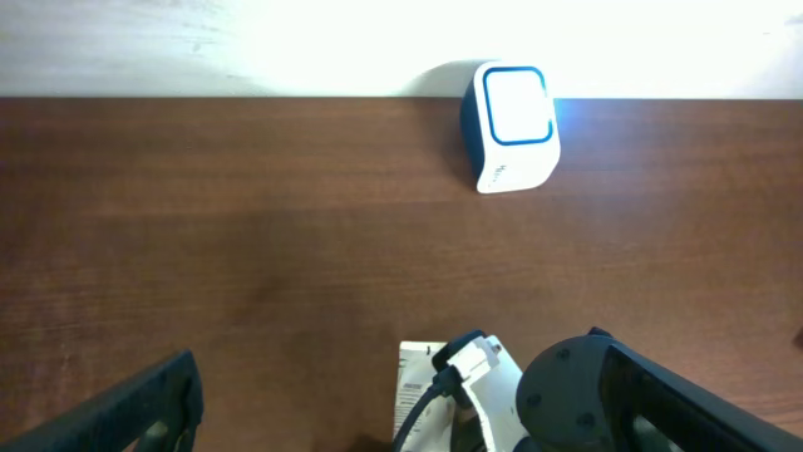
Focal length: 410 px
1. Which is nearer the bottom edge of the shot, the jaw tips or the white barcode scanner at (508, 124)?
The jaw tips are closer to the bottom edge than the white barcode scanner at (508, 124).
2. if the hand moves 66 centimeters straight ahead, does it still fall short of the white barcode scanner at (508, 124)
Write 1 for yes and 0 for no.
0
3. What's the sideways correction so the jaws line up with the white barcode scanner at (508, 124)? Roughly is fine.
About 0.11 meters right.
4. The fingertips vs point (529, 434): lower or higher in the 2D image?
In the 2D image, the fingertips appear higher than point (529, 434).
